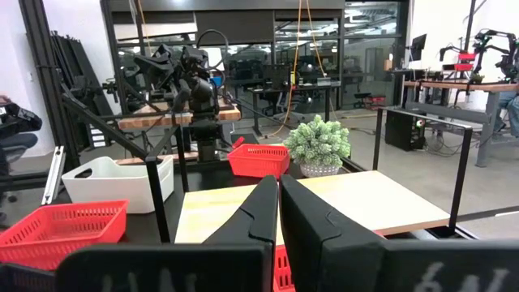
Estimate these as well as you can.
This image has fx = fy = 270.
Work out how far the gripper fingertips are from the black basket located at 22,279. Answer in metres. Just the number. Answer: 0.447
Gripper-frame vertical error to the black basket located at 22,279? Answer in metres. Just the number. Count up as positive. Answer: -0.241
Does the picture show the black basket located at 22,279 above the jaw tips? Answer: no
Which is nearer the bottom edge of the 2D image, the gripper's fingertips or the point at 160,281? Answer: the point at 160,281
